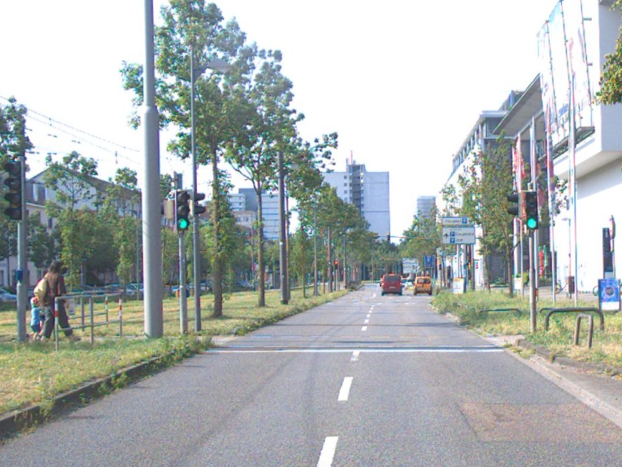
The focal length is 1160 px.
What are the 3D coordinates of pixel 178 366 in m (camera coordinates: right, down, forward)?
(-2.10, 2.04, 18.94)

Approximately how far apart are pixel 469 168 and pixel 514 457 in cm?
5175

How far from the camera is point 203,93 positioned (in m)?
33.1

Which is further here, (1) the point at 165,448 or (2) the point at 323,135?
(2) the point at 323,135

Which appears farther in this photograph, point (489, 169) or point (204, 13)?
point (489, 169)

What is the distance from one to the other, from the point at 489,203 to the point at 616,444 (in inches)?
1972

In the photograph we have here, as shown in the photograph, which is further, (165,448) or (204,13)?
(204,13)

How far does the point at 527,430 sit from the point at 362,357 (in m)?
9.57

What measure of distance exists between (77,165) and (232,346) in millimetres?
39870

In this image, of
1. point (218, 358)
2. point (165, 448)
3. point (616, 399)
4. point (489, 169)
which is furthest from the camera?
point (489, 169)

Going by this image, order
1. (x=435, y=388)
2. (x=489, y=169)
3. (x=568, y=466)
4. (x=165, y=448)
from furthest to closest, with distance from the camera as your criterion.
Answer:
1. (x=489, y=169)
2. (x=435, y=388)
3. (x=165, y=448)
4. (x=568, y=466)

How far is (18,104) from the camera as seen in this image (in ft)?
163

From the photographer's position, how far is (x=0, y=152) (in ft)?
157

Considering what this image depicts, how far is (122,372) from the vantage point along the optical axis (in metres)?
16.2

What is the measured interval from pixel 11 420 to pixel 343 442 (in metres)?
3.16

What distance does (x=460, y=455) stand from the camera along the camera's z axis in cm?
952

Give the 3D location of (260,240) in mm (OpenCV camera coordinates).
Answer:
(-2015, 275, 48391)

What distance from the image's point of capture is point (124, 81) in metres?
34.1

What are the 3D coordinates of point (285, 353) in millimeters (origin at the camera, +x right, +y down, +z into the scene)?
(-470, 2140, 21838)

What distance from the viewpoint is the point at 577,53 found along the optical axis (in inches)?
2823

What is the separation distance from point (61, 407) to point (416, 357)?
29.0ft

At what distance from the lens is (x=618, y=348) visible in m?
18.2

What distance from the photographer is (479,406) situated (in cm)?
1297
